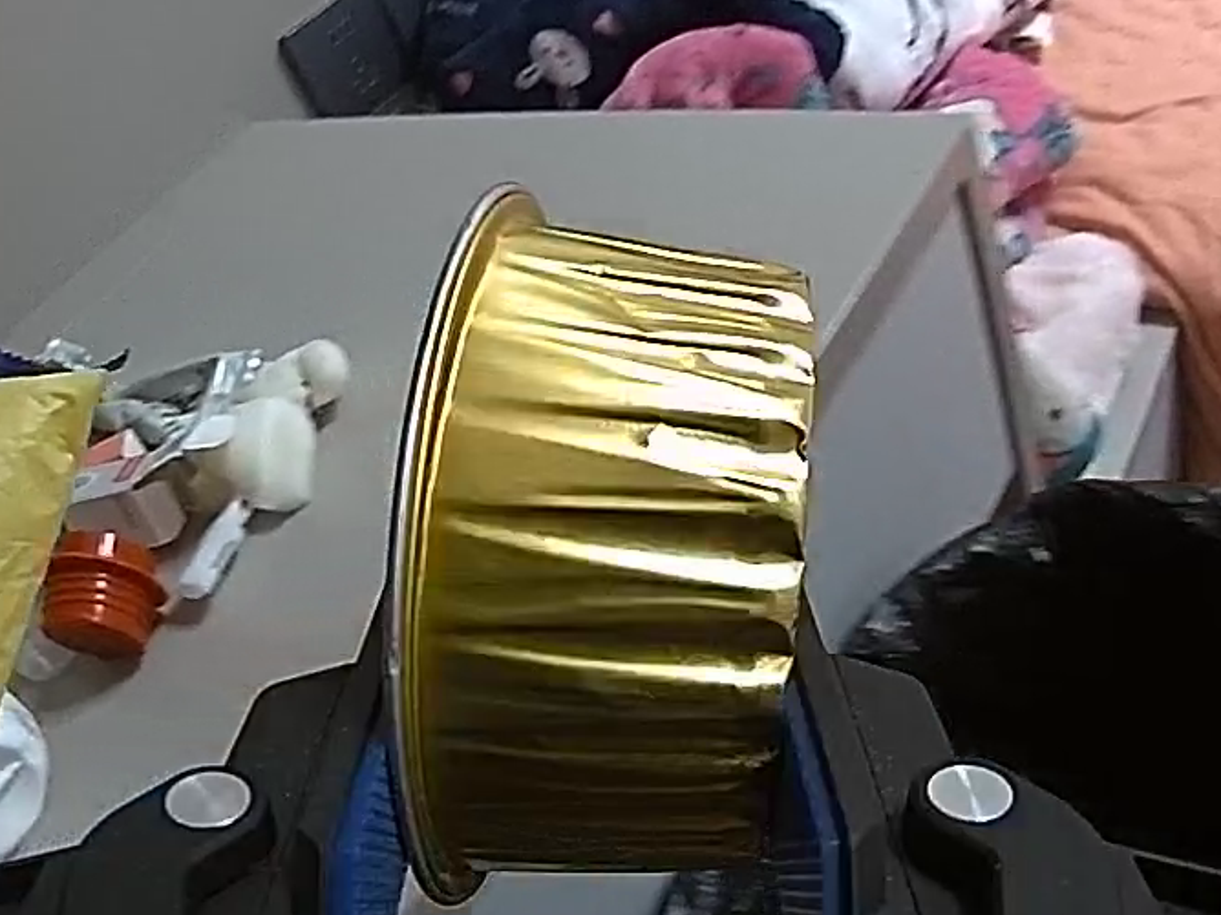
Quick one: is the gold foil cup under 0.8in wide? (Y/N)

N

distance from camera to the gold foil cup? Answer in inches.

3.8in

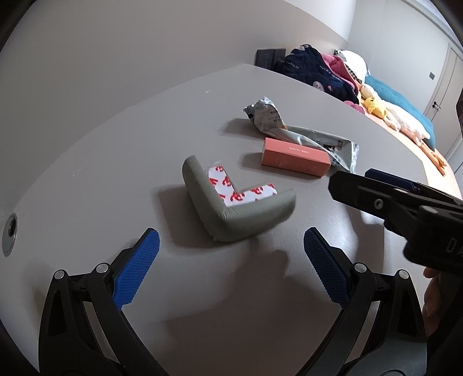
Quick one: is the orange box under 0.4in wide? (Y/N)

N

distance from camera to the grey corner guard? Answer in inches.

3.9in

